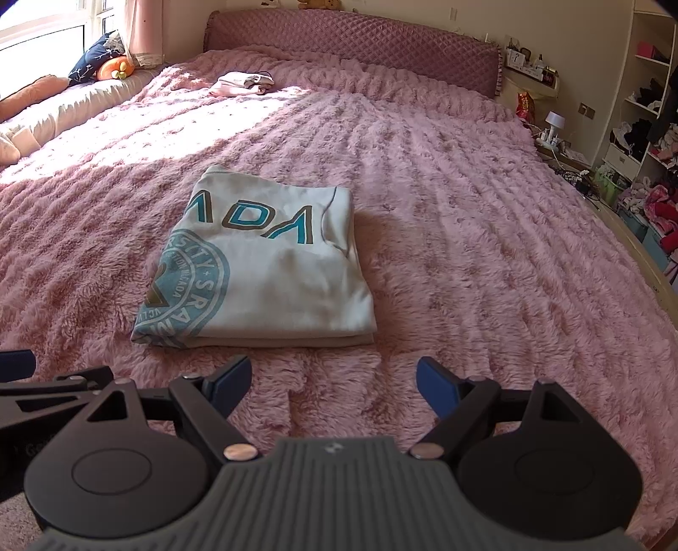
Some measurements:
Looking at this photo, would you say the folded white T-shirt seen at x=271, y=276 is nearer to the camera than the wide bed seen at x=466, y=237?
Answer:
yes
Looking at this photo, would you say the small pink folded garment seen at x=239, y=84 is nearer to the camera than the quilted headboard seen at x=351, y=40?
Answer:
yes
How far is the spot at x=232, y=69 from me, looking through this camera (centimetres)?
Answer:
Approximately 138.5 cm.
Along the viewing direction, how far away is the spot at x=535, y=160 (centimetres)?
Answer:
Around 101.4 cm.
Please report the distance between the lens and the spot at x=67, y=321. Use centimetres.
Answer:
Maybe 27.0 cm.
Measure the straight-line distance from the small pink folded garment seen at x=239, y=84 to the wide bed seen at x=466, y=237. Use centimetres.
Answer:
Close to 123.6 cm.
